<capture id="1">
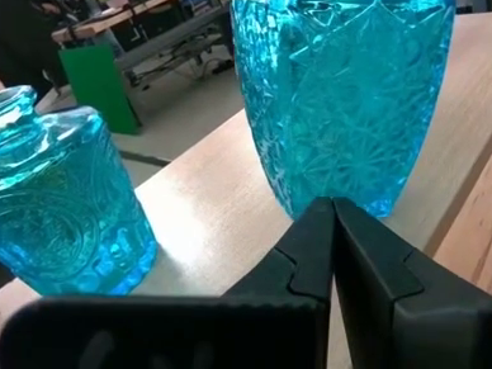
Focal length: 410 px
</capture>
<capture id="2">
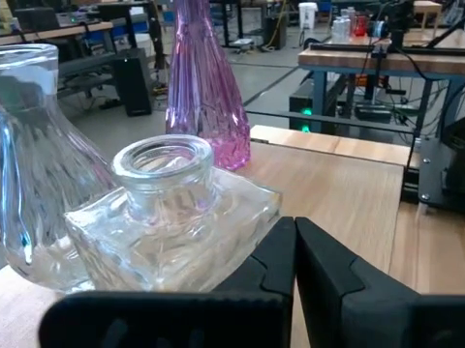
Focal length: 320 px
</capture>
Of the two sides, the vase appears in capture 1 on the left.
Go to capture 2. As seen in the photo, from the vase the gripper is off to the right.
